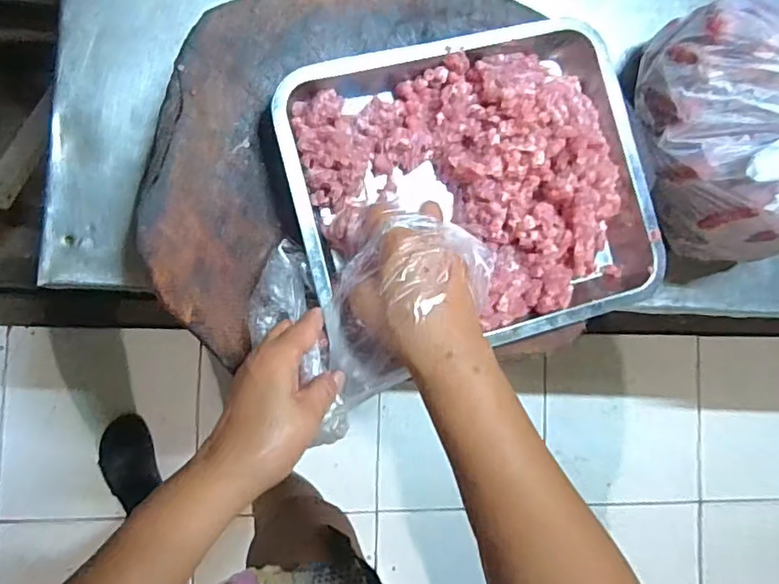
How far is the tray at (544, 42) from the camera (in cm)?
46.4
